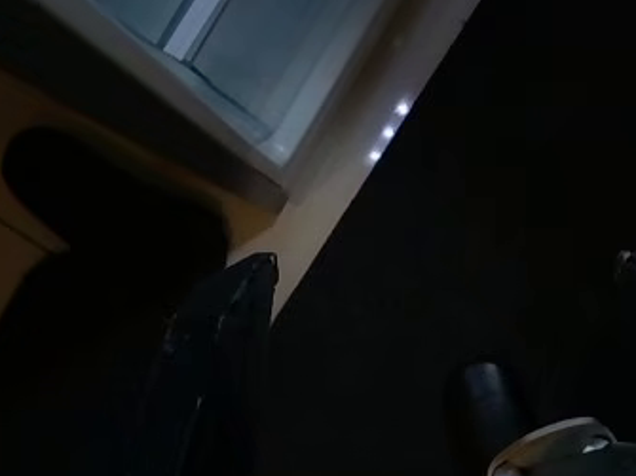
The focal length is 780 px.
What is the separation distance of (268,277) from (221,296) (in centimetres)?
2.2

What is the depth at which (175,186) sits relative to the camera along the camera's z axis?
0.719 m

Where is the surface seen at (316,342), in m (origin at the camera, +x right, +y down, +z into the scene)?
(0.000, 0.093, 0.706)

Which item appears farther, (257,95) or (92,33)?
(257,95)

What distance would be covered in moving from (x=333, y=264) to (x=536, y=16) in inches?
12.06

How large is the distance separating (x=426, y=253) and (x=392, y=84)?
6.49 inches

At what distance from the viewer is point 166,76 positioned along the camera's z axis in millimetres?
404

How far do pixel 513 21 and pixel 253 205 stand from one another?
0.991ft

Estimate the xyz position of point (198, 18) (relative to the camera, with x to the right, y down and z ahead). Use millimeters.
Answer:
(-63, -118, 422)

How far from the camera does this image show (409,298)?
70.1 cm

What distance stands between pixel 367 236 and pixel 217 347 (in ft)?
2.076

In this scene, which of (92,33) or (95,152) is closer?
(92,33)

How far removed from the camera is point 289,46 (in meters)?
0.613

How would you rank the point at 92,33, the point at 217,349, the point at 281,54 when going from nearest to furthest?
the point at 217,349 < the point at 92,33 < the point at 281,54

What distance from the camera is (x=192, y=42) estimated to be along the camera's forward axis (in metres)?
0.421

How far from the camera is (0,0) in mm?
264

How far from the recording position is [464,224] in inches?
27.69

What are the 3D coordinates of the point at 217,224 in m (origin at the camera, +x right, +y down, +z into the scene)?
(-0.088, -0.012, 0.713)

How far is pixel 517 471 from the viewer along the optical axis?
31.2cm

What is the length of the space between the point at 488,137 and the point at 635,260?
62.5 centimetres

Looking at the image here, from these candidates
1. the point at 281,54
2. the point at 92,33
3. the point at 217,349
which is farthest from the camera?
the point at 281,54

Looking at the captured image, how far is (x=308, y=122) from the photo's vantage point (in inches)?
25.64

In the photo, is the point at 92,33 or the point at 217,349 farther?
the point at 92,33
